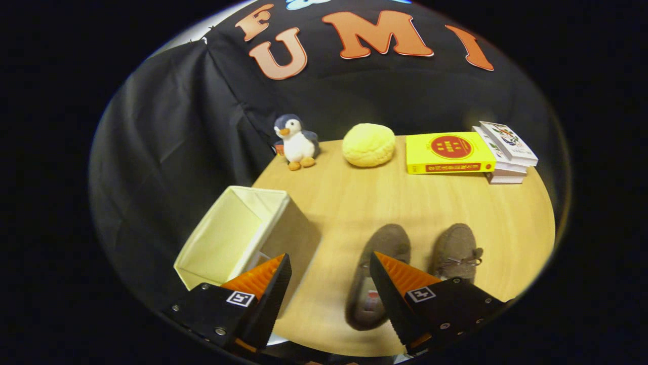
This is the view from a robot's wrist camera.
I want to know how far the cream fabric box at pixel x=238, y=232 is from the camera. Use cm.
35.7 cm
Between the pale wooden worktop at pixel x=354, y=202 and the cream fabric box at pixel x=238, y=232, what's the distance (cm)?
30.6 cm
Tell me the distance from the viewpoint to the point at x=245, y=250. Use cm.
37.1 cm
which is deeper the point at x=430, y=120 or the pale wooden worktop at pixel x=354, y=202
The point at x=430, y=120
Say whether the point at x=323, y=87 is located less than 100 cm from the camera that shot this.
Yes
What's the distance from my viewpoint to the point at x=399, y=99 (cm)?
50.2 cm
